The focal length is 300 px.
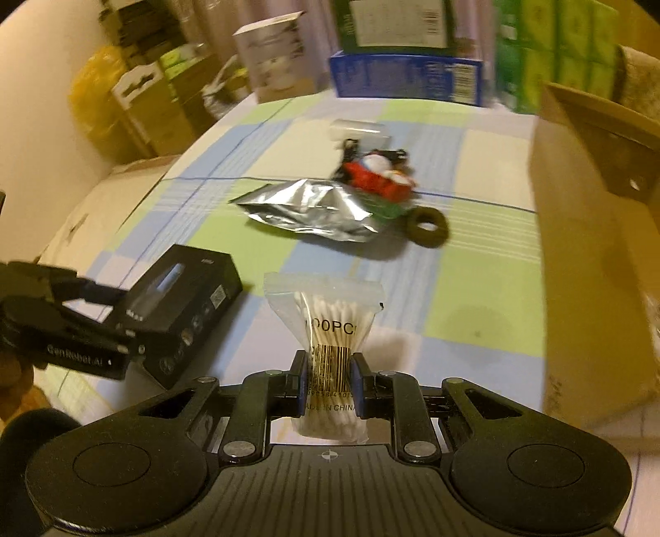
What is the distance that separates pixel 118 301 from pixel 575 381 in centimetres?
34.8

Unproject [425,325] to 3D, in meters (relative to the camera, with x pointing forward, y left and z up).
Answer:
(0.235, -0.078, -0.030)

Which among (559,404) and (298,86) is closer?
(559,404)

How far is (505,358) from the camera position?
0.665 ft

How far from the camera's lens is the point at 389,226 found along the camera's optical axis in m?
0.299

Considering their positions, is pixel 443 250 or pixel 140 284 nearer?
pixel 140 284

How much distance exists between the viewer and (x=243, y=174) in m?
0.412

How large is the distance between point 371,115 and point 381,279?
32.3 centimetres

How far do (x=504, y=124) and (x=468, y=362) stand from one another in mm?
392

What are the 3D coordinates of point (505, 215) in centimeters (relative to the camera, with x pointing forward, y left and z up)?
(28.2, -18.9, 7.5)

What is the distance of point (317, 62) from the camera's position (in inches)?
19.89

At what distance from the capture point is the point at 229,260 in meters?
0.252

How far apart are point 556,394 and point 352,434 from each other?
0.490 feet

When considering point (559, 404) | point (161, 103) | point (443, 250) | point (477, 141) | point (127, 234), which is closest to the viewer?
point (559, 404)

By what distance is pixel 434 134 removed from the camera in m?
0.385

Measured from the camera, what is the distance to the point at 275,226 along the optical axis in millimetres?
308

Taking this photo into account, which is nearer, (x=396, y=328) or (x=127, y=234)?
(x=396, y=328)

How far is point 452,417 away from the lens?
2.85 inches

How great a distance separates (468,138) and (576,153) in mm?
236

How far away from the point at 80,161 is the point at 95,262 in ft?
4.101

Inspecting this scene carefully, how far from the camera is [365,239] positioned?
267mm

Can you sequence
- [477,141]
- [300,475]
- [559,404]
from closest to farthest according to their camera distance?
[300,475]
[559,404]
[477,141]

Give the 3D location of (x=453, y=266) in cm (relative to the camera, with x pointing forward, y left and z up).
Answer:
(26.1, -11.4, 1.8)
